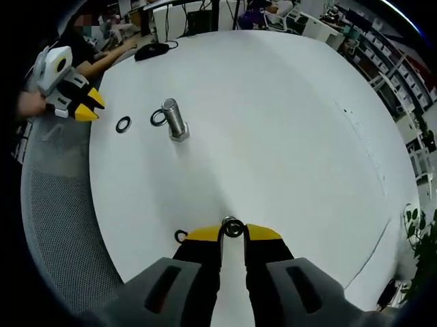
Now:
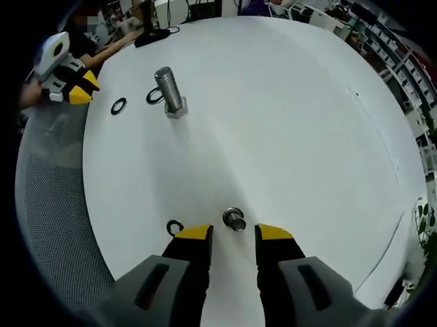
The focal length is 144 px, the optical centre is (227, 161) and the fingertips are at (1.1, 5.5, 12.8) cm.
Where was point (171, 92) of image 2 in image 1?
[176, 121]
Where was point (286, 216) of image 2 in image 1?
[276, 223]
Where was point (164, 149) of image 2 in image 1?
[170, 169]
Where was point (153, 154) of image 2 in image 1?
[159, 173]
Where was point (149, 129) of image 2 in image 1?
[155, 150]
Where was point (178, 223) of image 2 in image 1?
[184, 232]
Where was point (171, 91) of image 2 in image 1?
[175, 121]
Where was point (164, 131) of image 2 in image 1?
[168, 152]
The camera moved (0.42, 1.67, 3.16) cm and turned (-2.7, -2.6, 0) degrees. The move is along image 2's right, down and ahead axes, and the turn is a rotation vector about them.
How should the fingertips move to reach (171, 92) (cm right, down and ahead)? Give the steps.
Same point in image 1: (176, 121)
Lens distortion: too large to triangulate
Depth ~ 13.8 cm
Right of the camera ~ -6.2 cm
Down from the camera ~ -7.7 cm
From the fingertips = (right, down, depth) - fingertips = (-6.2, -7.7, 13.8) - (1.1, 5.5, 12.8) = (-7.3, -13.2, 1.0) cm
Would the fingertips close on that exact spot? no
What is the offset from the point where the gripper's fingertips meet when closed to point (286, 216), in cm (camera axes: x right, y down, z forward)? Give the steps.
Same point in image 1: (276, 223)
Lens distortion: too large to triangulate
Depth ~ 14.0 cm
Right of the camera ~ 6.5 cm
Down from the camera ~ 6.1 cm
From the fingertips = (right, down, depth) - fingertips = (6.5, 6.1, 14.0) - (1.1, 5.5, 12.8) = (5.4, 0.6, 1.2) cm
Would the fingertips close on that exact spot? no
